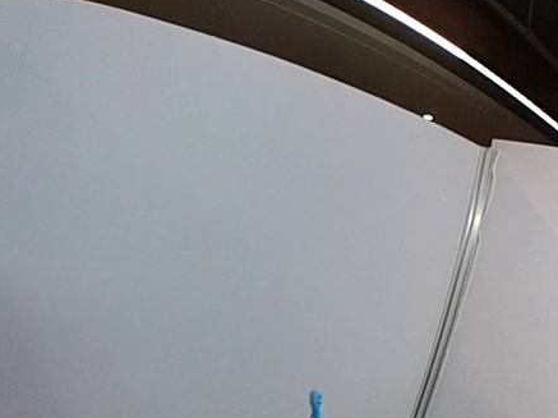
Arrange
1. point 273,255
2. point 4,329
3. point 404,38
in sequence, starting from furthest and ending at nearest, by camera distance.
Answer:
1. point 404,38
2. point 273,255
3. point 4,329

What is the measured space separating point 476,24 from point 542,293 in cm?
282.5

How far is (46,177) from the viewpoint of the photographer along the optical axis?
0.56 meters

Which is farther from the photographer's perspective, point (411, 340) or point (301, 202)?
point (411, 340)

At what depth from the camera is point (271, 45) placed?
8.079 feet

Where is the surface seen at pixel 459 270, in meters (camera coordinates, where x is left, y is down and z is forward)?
(-0.462, 0.154, 1.029)

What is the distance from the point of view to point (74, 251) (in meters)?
0.60

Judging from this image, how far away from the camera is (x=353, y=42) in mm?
2721

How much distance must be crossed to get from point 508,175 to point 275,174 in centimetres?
61.5

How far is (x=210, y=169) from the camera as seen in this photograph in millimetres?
691

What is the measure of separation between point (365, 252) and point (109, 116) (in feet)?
1.85

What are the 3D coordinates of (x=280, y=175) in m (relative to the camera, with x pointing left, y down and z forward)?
(-0.002, -0.058, 0.754)

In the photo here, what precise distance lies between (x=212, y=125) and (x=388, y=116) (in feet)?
1.25

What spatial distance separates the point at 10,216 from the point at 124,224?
17.7 centimetres

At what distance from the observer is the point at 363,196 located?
2.798ft

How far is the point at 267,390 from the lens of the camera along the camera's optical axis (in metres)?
0.80

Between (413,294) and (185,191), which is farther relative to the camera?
(413,294)

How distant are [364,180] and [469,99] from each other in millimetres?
3026

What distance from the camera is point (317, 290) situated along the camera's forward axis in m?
0.83

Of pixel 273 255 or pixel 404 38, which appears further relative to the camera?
pixel 404 38

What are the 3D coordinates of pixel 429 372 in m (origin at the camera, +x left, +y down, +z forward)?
(-0.400, 0.435, 1.039)

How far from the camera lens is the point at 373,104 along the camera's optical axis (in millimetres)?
833

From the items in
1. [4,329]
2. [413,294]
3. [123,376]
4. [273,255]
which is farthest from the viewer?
[413,294]
